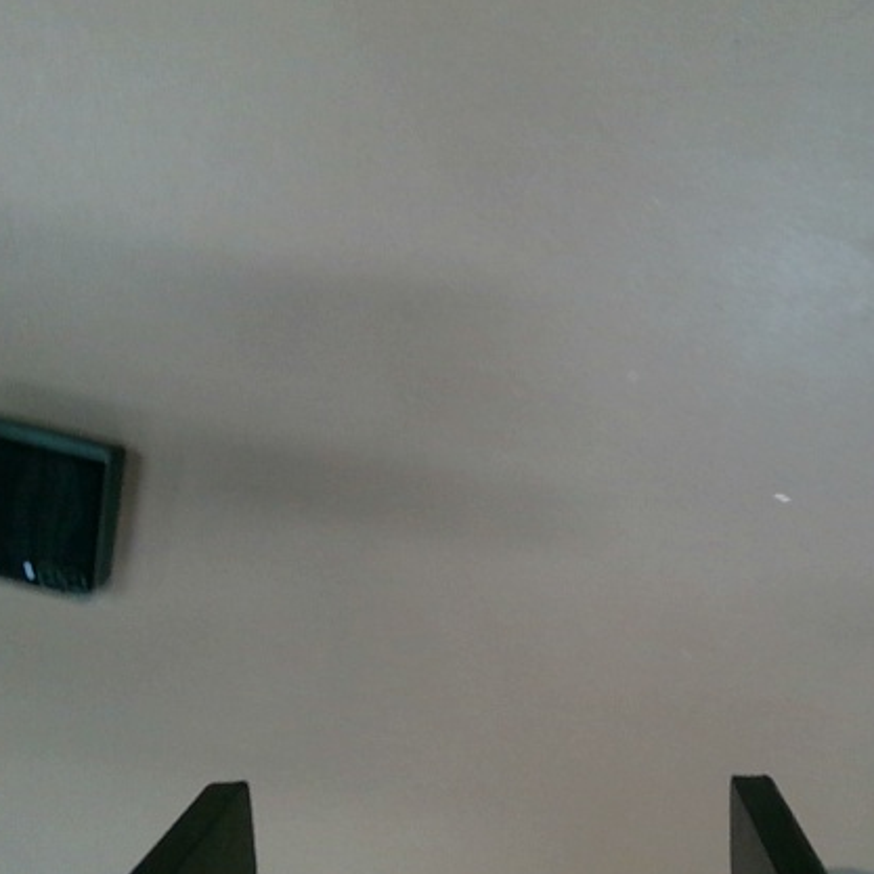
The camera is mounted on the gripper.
> The phone at 45,506 sits on which side of the fingers, left or right?
Left
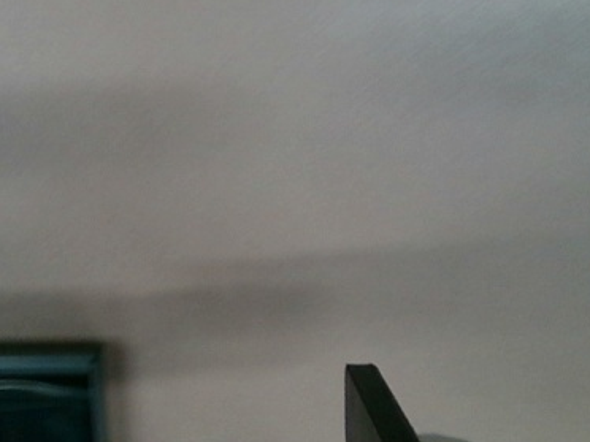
> The phone at 19,428 sits on which side of the fingers, left or right?
Left
